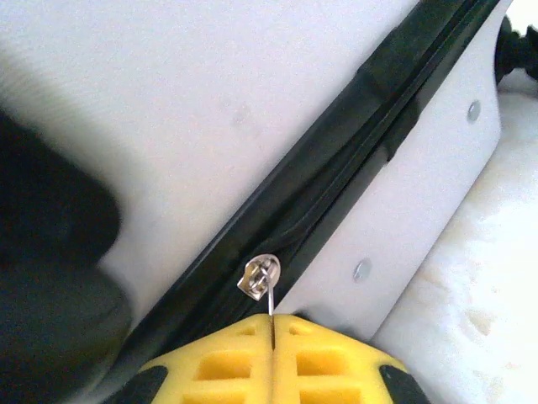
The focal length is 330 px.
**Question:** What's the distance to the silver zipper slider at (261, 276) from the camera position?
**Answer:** 3.6 in

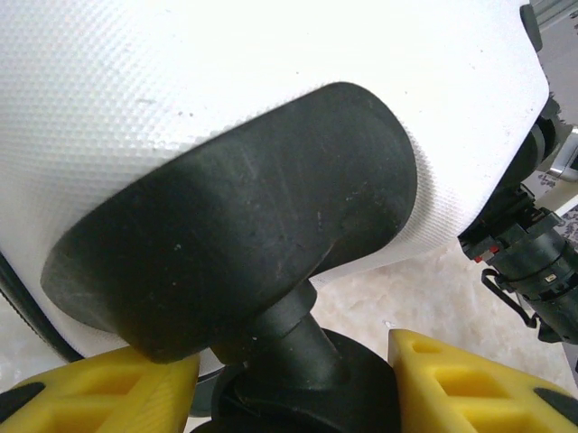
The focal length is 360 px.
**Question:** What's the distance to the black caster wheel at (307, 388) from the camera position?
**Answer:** 2.9 in

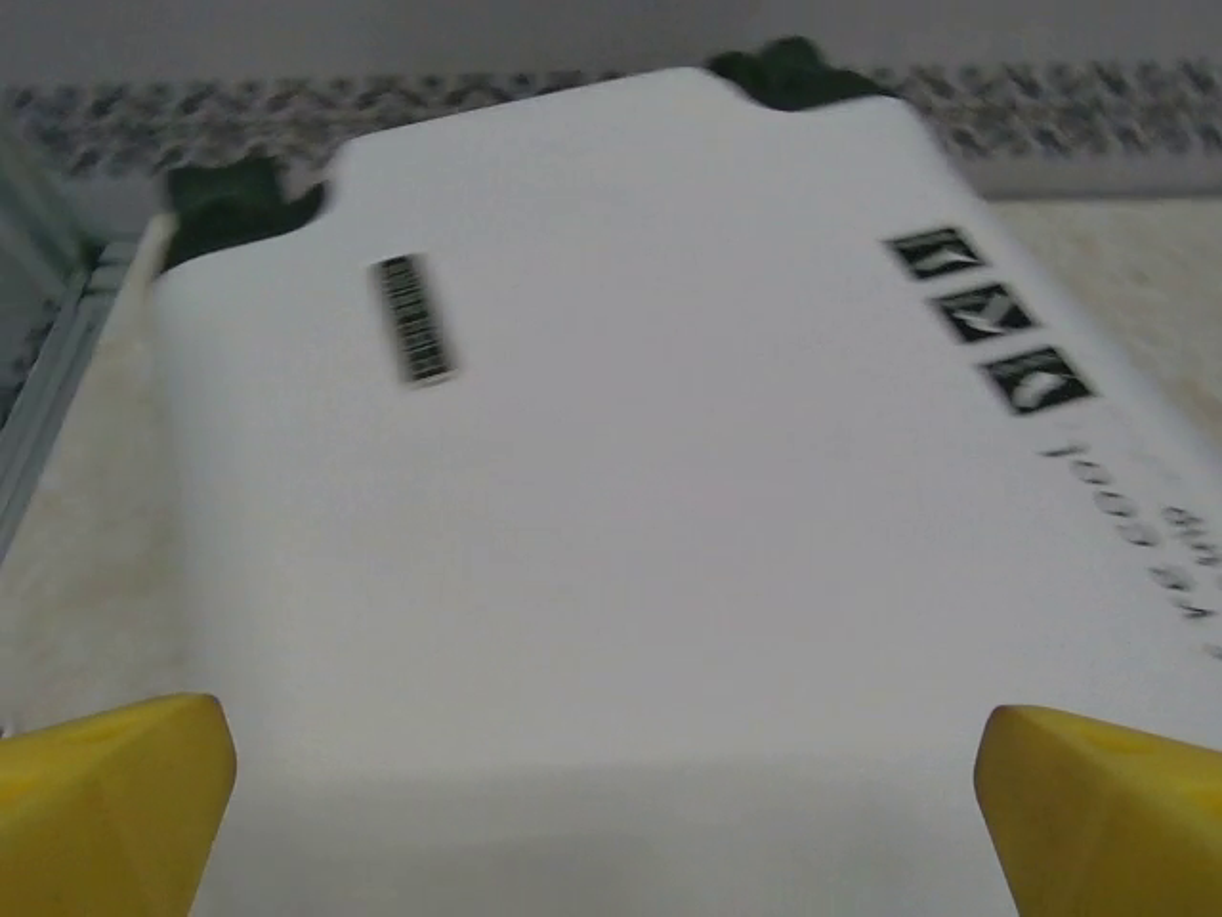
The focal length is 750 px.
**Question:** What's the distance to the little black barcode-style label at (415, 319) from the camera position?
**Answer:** 9.3 in

